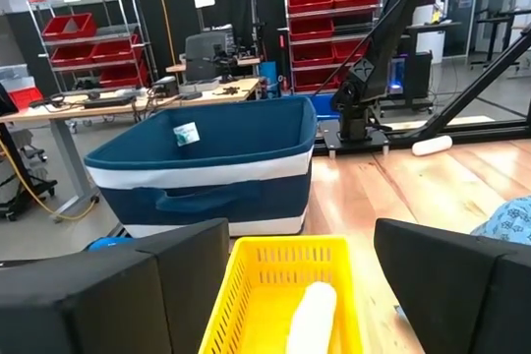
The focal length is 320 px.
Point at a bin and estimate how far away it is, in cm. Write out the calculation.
Position in the image: (232, 176)
Edge pixels: (90, 172), (310, 165)
Apparent size = sqrt((310 - 90)**2 + (172 - 165)**2) = 220 px
Physical size ~ 25.5 cm
Depth = focal length * physical size / apparent size = 320 * 25.5 / 220 = 37.1 cm
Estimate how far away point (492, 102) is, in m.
3.171
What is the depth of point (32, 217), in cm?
234.5
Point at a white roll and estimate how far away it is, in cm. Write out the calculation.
Position in the image: (314, 318)
Edge pixels: (293, 315), (332, 323)
Apparent size = sqrt((332 - 293)**2 + (323 - 315)**2) = 40 px
Physical size ~ 3.4 cm
Depth = focal length * physical size / apparent size = 320 * 3.4 / 40 = 27.2 cm
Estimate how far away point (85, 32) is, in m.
3.677
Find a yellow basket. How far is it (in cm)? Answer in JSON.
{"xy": [276, 265], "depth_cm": 32.6}
